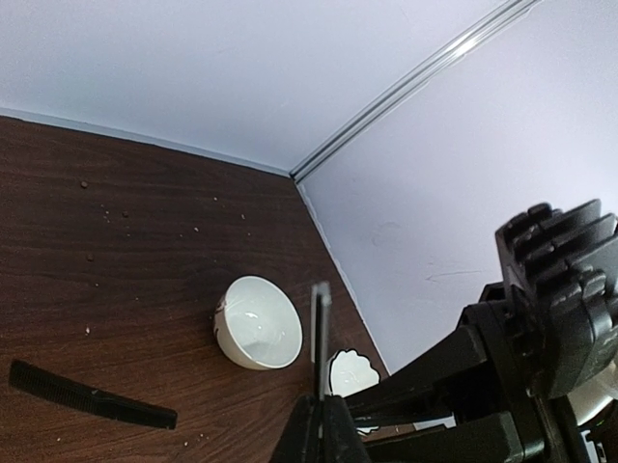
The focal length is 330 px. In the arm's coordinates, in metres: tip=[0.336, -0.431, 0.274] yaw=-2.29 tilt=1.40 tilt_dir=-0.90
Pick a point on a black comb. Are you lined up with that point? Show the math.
Black comb: at (145, 414)
Going straight down, the gripper lands at: (320, 409)
Gap right in the image ≈ 0.018 m, ignoring height (the point only appears left of the landing spot because of the viewpoint)
Gap up in the image ≈ 0.053 m
Image right, in the arm's axes = (cos(yaw), sin(yaw)) = (cos(-2.29), sin(-2.29)) = (-0.659, -0.752)
Image up, in the arm's axes = (-sin(yaw), cos(yaw)) = (0.752, -0.659)
Move = gap right × image right + gap up × image up = 0.018 × (-0.659, -0.752) + 0.053 × (0.752, -0.659) = (0.028, -0.048) m
Target = tip + move = (0.336, -0.431) + (0.028, -0.048) = (0.364, -0.479) m
Length of the move = √(0.028² + (-0.048)²) = 0.056 m
Lined up (within 0.02 m)? 0.056 ≥ 0.02, so no
